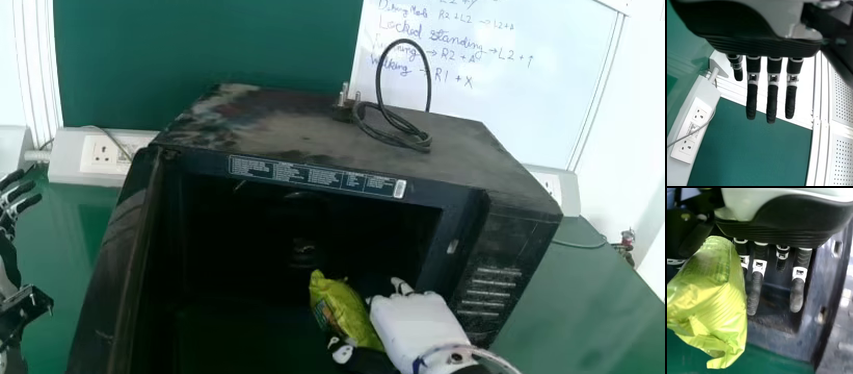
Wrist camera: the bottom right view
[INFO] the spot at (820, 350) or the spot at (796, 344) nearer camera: the spot at (820, 350)
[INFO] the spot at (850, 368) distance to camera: 140mm
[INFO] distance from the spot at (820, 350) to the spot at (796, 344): 38mm
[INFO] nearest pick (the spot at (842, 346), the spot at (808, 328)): the spot at (842, 346)
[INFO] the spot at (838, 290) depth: 154mm
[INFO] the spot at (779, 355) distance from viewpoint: 202mm
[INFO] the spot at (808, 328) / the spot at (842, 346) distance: 55mm
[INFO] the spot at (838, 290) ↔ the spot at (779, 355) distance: 133mm
